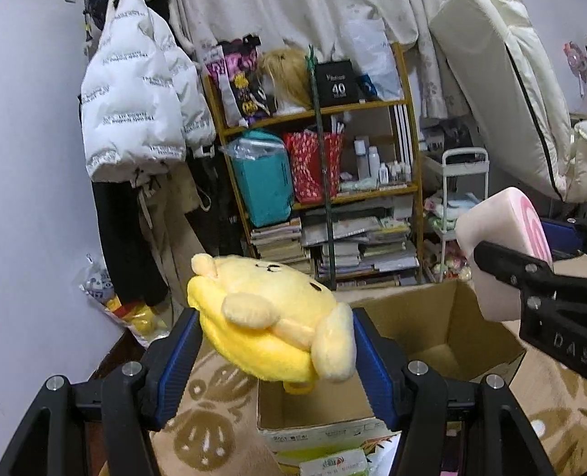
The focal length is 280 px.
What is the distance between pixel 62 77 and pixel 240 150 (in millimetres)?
885

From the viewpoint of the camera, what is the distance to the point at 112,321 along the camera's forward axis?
96.8 centimetres

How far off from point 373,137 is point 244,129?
563 millimetres

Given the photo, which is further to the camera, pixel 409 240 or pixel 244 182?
pixel 409 240

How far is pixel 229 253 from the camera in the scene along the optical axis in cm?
113.6

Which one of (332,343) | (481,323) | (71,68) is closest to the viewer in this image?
(332,343)

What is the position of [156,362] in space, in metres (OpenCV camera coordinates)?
(-0.041, 0.038, 0.072)

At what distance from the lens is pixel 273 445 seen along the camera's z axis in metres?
0.183

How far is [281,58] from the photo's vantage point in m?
0.850

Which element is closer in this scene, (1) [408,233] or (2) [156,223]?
(2) [156,223]

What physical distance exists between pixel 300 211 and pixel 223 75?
572 mm

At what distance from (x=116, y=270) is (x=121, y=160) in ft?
1.439

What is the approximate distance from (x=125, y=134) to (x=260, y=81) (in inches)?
22.11

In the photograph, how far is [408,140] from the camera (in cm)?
97.3

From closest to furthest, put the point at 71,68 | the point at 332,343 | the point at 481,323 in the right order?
the point at 332,343 < the point at 481,323 < the point at 71,68

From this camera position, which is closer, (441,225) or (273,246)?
(441,225)

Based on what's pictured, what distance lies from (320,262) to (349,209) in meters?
0.242

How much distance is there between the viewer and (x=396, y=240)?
1.094 meters

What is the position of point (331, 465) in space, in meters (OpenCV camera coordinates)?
(0.034, 0.182, 0.168)

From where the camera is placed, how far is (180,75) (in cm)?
70.5

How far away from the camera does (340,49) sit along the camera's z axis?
2.894ft

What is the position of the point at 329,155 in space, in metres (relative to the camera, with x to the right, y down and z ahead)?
(0.127, -0.284, 0.941)

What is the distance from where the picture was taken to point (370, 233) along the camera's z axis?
42.38 inches
